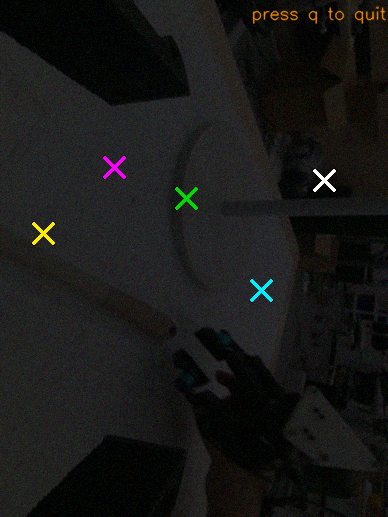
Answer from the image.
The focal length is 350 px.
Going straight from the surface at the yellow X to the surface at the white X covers 127 inches.
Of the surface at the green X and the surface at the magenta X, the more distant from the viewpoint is the surface at the green X.
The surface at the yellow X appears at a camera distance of 9 inches.
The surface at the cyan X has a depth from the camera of 24 inches.
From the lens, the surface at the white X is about 123 inches away.
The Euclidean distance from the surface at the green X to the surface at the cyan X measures 12 inches.
